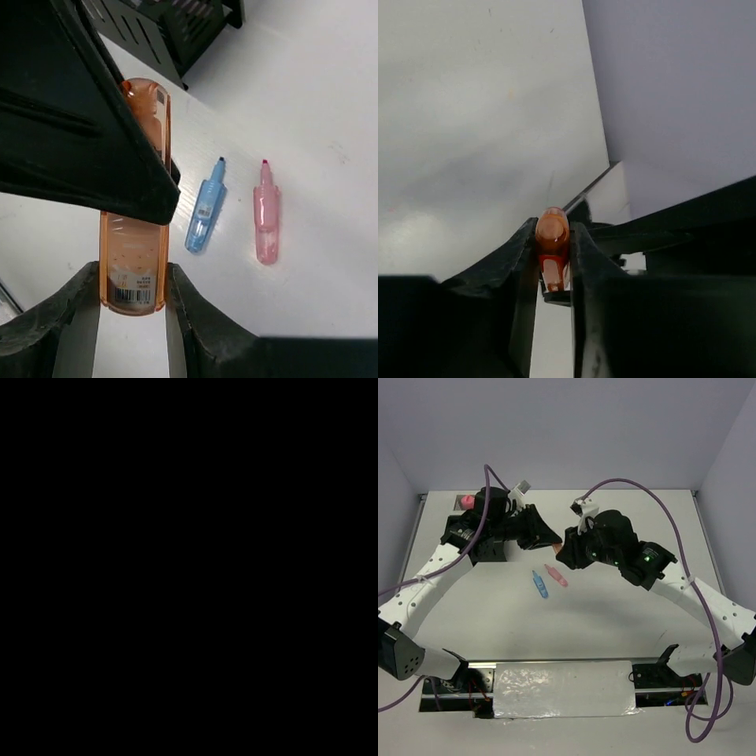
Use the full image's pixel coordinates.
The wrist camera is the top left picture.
Estimate the distance from the camera to the small blue plastic marker at (207, 205). Measure in cm. No need to be exact. 41 centimeters.
open gripper how much for the small blue plastic marker at (207, 205) (cm)? No need to be exact. 3 centimeters.
What distance is the pink plastic marker at (267, 213) from the camera at (cm)? No need to be exact. 39 centimeters.
How long is the pink plastic marker at (267, 213) in actual size (cm)? No need to be exact. 11 centimeters.
